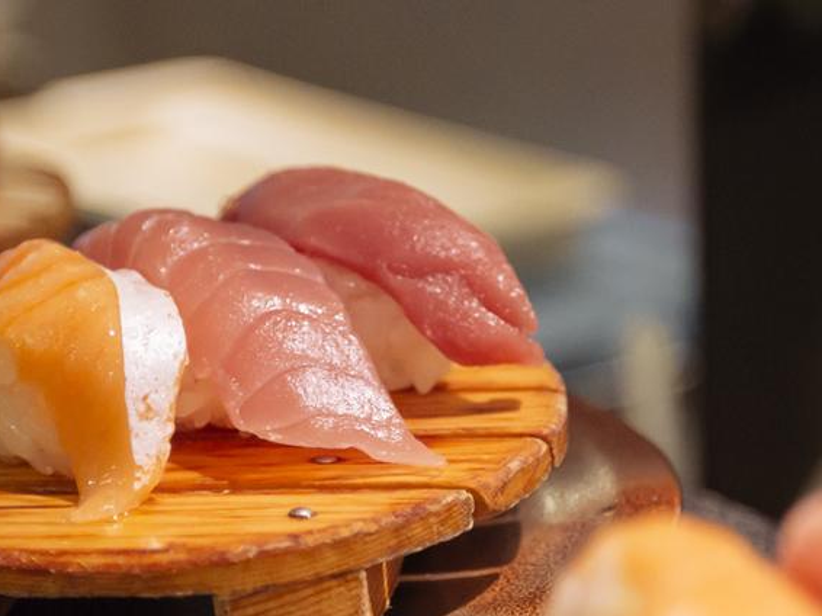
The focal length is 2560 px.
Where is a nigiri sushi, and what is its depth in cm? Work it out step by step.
Position in the image: (259, 336)
Edge pixels: (128, 217), (436, 464)
Size in the image = √((436 − 128)² + (464 − 217)²) = 395 px
True size ≈ 7.6 cm
Distance from the camera = focal length × true size / size in the image = 2560 × 7.6 / 395 = 49.3 cm
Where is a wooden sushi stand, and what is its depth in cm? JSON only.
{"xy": [179, 542], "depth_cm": 45.0}
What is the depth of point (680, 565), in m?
0.35
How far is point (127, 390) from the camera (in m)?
0.47
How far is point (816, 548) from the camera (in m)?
0.38
